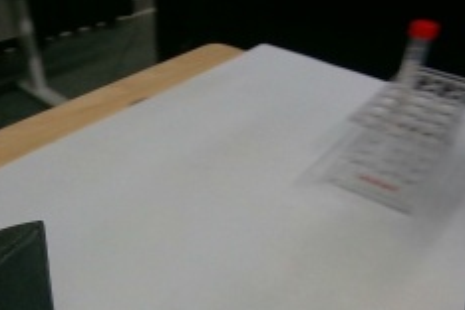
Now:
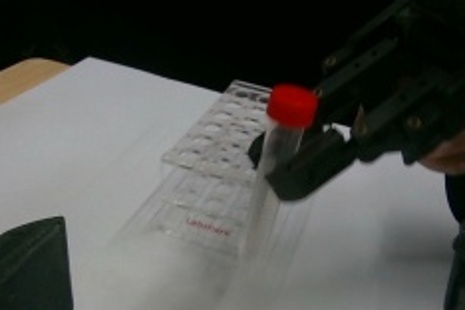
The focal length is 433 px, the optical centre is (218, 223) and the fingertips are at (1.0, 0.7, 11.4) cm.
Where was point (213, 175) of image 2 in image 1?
[390, 135]
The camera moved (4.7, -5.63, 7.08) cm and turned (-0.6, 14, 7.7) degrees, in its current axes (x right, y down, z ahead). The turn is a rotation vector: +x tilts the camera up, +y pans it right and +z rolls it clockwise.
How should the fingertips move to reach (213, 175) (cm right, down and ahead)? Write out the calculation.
Same point in image 1: (390, 135)
Lens distortion: small
With the camera's turn undone = (390, 135) rotated by (0.6, -14, -7.7) degrees = (264, 121)
Shift in y = 121 - 175 = -54 px
Pixels from centre = 121 - 223 = -102 px
Depth = (focal length * move down - pixels from centre * move ahead) / shift = (433 * (-5.63) - (-102) * 7.08) / (-54) = (-2437.79 - (-722.16)) / (-54) = -1715.63 / (-54) = 31.8 cm
Right of the camera = (x - centre x) * depth / focal length = (213 - 218) * 31.8 / 433 = -0.4 cm
Down from the camera = (y - centre y) * depth / focal length = (175 - 223) * 31.8 / 433 = -3.5 cm
Offset = (right, down, depth) - fingertips = (-0.4, -3.5, 31.8) - (1.0, 0.7, 11.4) = (-1.4, -4.2, 20.4) cm
Between the fingers? no
